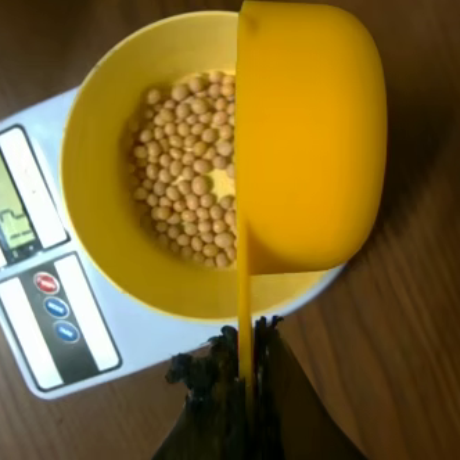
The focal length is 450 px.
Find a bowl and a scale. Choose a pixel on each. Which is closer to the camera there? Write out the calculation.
Bowl: at (182, 46), depth ≈ 18.4 cm
Scale: at (87, 335), depth ≈ 24.4 cm
Depths: 18.4 < 24.4
Closer to the camera: bowl
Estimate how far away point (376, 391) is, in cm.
26.1
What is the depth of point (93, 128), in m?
0.184
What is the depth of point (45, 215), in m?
0.239
